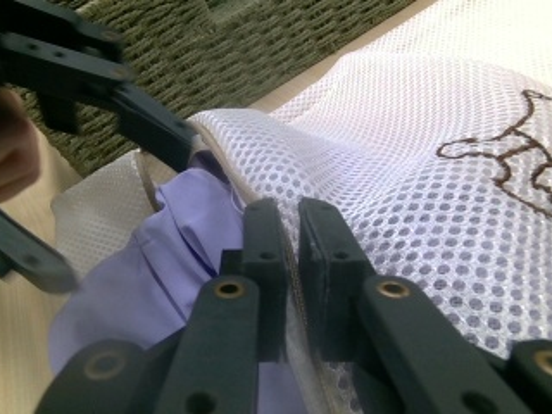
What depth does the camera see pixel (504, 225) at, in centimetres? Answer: 13.1 centimetres
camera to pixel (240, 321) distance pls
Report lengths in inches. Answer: 2.4 inches
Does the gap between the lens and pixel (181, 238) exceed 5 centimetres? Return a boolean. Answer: true
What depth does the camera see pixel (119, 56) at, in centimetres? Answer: 16.9 centimetres
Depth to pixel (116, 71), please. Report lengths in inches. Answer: 6.0 inches
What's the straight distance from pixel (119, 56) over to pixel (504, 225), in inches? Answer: 6.8 inches
